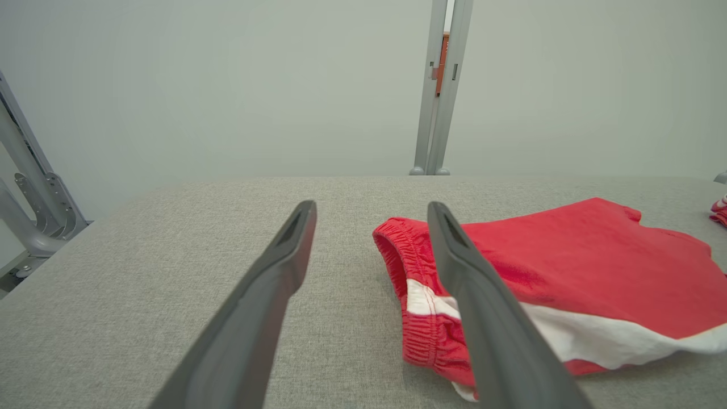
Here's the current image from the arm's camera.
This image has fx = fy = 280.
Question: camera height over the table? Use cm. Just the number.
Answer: 19.7

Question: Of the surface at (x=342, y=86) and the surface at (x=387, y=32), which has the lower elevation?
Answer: surface at (x=342, y=86)

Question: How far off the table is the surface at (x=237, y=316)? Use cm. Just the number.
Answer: 14.3

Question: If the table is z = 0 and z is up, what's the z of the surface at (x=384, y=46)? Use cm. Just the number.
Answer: 15.6

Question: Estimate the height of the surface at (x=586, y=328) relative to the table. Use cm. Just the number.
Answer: 4.7

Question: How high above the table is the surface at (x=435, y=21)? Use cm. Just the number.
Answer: 20.4

